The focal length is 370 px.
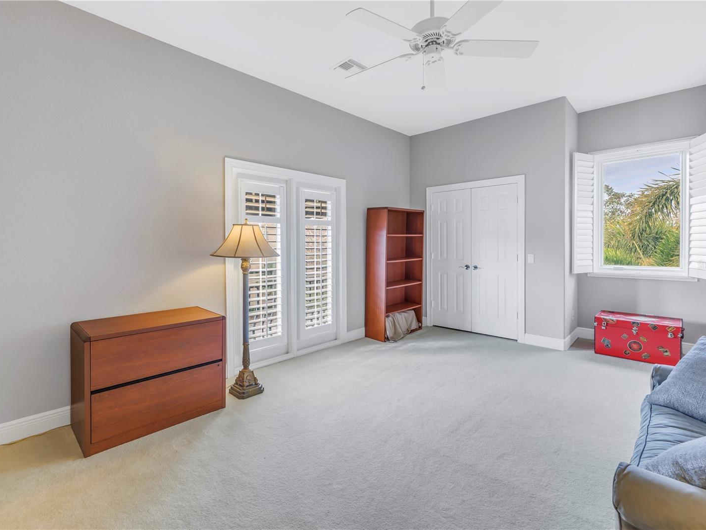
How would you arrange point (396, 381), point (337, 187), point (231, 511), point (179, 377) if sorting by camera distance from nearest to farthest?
1. point (231, 511)
2. point (179, 377)
3. point (396, 381)
4. point (337, 187)

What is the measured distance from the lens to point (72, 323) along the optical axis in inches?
97.0

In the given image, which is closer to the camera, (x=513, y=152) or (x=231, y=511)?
(x=231, y=511)

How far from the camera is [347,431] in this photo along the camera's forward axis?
2.44 meters

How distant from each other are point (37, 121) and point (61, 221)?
653 millimetres

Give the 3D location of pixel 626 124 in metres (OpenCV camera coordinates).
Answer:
(3.16, -1.63, 4.30)

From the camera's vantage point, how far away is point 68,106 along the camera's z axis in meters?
2.45

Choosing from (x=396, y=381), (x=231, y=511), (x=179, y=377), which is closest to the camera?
(x=231, y=511)

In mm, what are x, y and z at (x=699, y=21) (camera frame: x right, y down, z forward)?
(2527, -1776, 2723)

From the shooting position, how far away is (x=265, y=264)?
3557 mm

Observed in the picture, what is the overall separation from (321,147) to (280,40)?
1.38 metres

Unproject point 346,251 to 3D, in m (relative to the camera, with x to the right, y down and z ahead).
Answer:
(-0.09, -0.17, 4.46)

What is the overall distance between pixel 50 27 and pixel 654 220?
5869 millimetres

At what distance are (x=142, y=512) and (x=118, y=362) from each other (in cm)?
90

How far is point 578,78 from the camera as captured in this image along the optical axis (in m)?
3.63

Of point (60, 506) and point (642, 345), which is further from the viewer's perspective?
point (642, 345)

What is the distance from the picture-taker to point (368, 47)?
9.81 feet

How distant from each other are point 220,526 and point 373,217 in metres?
3.65

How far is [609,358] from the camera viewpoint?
4.01m

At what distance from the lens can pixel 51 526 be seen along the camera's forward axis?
1592 millimetres

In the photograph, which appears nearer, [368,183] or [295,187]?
[295,187]

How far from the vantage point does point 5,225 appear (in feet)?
7.33

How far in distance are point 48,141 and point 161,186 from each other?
0.73 metres
